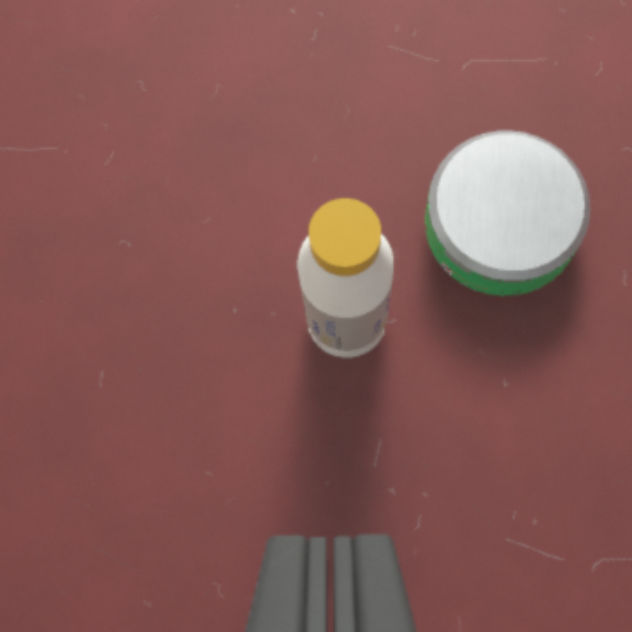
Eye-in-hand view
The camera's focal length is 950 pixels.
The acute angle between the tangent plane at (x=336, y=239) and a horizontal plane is 0 degrees.
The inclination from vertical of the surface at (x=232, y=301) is 90 degrees.
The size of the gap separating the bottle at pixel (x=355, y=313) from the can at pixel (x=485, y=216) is 37mm.
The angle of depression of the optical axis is 74 degrees.
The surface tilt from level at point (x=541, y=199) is 0 degrees.
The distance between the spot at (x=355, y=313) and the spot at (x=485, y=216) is 107mm.
